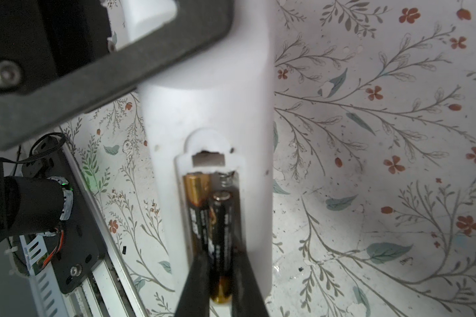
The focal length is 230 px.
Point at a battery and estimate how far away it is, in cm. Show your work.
Position in the image: (220, 211)
Edge pixels: (218, 303), (221, 190)
Apparent span = sqrt((221 - 218)^2 + (303 - 190)^2) = 113 px
Actual span ≈ 4.3 cm
Distance = focal length * actual span / apparent span = 230 * 4.3 / 113 = 8.8 cm
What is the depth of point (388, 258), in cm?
17.7
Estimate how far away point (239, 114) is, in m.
0.075
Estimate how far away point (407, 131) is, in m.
0.193
